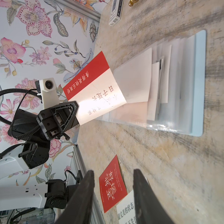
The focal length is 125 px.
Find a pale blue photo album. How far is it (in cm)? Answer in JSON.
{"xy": [198, 87], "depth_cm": 17.9}
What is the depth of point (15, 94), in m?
0.642
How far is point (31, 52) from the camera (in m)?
0.633
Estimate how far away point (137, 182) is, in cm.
8.1
